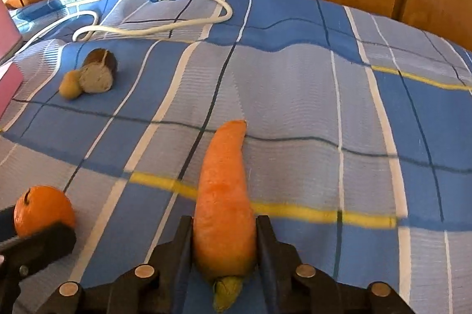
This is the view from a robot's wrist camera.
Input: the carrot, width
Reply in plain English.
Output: About 26 mm across.
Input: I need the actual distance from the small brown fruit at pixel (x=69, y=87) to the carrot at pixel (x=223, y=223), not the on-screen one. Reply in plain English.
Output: My estimate is 192 mm.
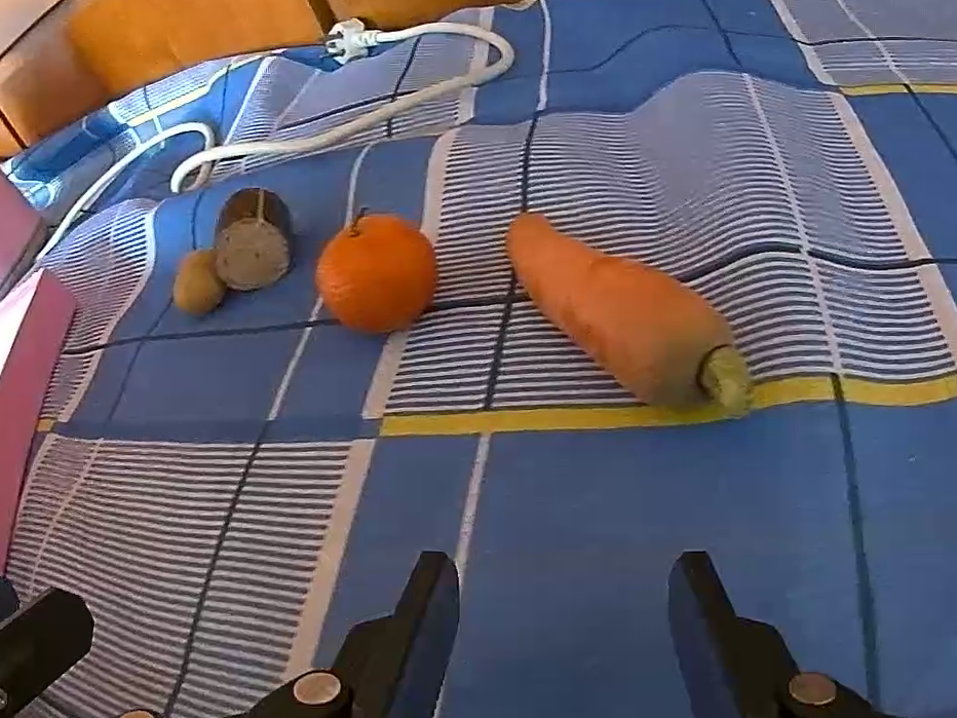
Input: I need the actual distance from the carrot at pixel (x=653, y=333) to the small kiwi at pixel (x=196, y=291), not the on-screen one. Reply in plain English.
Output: My estimate is 191 mm.
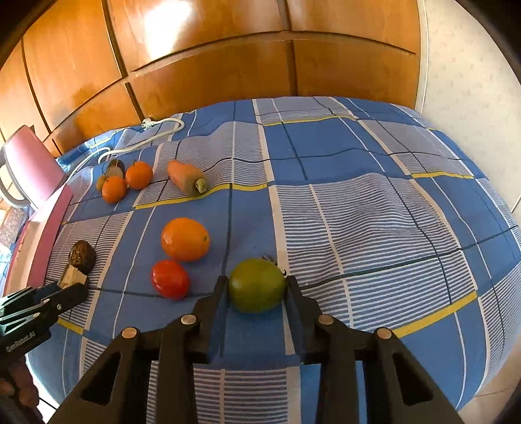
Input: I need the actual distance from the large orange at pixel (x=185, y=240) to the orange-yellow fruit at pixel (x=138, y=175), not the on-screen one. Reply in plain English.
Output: My estimate is 153 mm.
